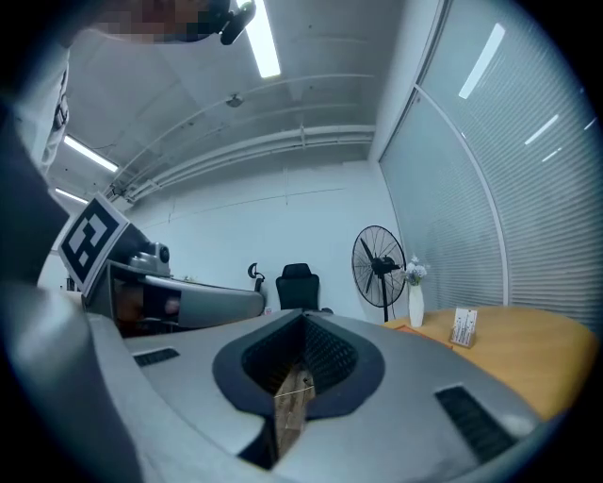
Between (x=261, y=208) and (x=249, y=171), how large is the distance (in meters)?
0.80

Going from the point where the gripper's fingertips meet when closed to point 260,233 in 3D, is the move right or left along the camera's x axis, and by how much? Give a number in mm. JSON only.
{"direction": "left", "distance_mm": 571}

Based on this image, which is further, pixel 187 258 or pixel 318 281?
pixel 187 258

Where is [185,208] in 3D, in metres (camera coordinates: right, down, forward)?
(-2.278, -0.615, 2.295)

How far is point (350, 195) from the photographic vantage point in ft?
6.33

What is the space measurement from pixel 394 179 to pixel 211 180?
9.788 feet

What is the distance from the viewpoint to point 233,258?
76.27 inches

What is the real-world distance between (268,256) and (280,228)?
0.41 metres

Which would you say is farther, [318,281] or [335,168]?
[335,168]

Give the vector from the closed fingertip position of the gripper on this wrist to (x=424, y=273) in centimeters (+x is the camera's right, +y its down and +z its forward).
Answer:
(57.9, 10.4, 41.9)

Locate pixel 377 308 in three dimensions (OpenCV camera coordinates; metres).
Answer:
(0.971, 0.888, 1.573)

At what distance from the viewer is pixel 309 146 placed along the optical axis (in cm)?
181.8

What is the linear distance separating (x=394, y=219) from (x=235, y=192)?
238.9 centimetres

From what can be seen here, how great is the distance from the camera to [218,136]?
201.0 centimetres

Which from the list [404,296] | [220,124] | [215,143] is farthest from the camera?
[215,143]

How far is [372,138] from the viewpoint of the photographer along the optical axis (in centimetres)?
165.6

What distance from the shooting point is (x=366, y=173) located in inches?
77.70

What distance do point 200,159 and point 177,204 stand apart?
50.82 inches

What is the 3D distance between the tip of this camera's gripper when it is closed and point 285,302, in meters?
1.65

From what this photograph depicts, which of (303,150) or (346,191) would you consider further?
(303,150)

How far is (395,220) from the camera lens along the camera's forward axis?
5.000 ft

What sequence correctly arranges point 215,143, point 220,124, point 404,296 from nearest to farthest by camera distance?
point 404,296
point 220,124
point 215,143

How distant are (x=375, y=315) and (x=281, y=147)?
2.59m

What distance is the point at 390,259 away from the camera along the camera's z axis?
1122mm

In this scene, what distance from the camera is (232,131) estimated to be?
197.7 centimetres

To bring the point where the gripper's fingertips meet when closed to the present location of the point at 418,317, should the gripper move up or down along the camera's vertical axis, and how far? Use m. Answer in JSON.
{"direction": "down", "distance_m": 0.331}

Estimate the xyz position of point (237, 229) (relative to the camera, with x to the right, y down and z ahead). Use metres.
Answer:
(-0.952, -0.144, 2.026)
